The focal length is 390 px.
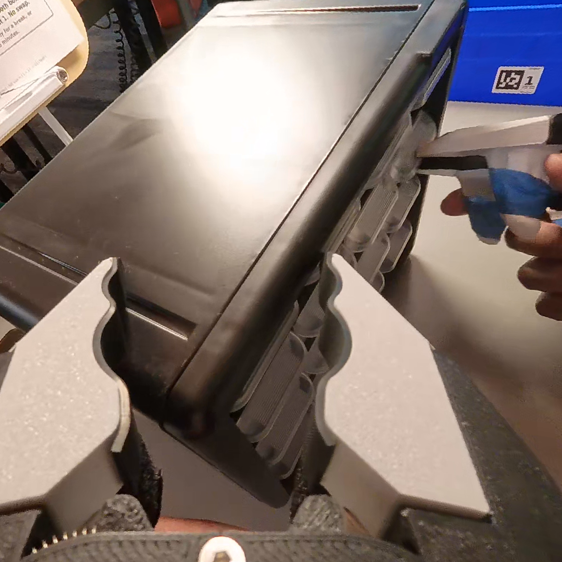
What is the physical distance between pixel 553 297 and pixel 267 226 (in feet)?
0.73

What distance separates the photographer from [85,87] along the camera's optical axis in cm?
267.4

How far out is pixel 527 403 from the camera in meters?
0.31

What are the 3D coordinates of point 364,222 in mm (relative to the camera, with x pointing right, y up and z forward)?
(44, 31, 225)

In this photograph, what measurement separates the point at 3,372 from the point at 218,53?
0.22m

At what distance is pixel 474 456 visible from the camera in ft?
0.24

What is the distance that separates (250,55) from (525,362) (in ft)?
0.96

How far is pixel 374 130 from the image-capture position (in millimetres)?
174

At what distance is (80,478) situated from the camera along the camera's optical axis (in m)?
0.06

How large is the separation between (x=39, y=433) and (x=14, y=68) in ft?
1.46

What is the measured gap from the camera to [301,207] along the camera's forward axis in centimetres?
15.2

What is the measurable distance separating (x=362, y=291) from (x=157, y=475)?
266 mm

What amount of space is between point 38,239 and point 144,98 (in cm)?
10.5

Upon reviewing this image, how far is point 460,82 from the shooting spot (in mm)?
504

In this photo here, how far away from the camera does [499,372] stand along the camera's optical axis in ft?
1.06

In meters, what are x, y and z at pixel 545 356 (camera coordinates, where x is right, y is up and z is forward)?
(0.197, -0.059, 0.326)

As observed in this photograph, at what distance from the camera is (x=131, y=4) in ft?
6.98

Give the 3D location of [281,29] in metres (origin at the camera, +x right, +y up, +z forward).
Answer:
(-0.002, 0.145, 0.234)
